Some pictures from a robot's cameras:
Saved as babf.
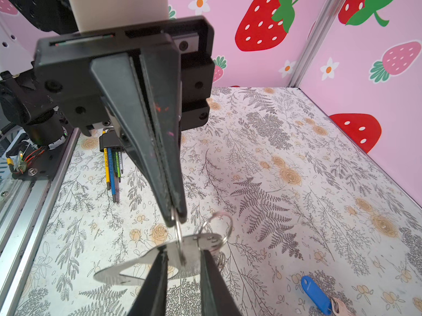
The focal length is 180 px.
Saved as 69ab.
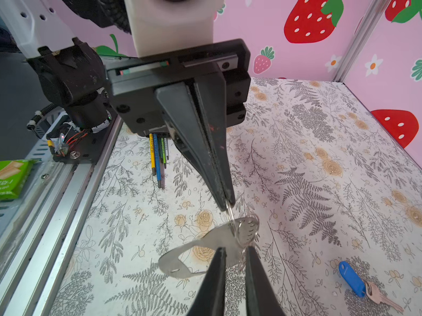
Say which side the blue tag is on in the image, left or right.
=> Right.
